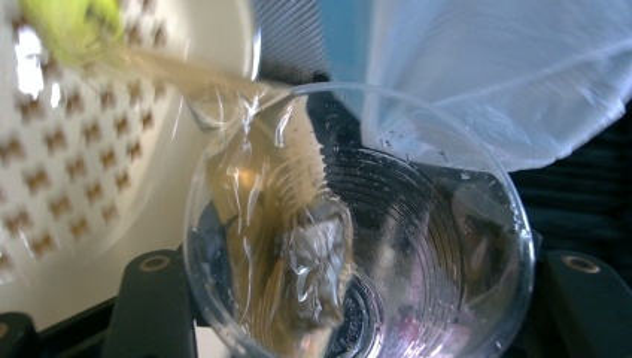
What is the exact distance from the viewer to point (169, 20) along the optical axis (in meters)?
0.12

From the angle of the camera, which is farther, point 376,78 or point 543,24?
point 376,78

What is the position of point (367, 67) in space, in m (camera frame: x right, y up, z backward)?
(0.024, 0.052, -0.152)

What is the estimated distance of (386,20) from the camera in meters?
0.14

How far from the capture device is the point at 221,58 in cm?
13.3

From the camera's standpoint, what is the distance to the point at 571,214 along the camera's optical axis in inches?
57.63

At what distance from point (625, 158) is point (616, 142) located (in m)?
0.08

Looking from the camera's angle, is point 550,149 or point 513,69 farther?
point 550,149

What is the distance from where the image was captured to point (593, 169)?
1.47 meters

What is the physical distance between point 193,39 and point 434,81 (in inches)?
4.12

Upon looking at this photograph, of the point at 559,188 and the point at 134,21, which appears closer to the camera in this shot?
the point at 134,21

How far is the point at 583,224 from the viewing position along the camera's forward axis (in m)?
1.45

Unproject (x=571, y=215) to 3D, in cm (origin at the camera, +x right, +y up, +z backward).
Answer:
(116.7, -16.8, -146.3)

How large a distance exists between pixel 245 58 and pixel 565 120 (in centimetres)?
13.9

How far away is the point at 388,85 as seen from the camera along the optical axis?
0.15m

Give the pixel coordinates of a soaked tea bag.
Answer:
[316,257]

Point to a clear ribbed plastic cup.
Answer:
(358, 239)

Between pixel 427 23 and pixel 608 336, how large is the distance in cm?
12.1

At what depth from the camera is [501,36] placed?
0.412 ft
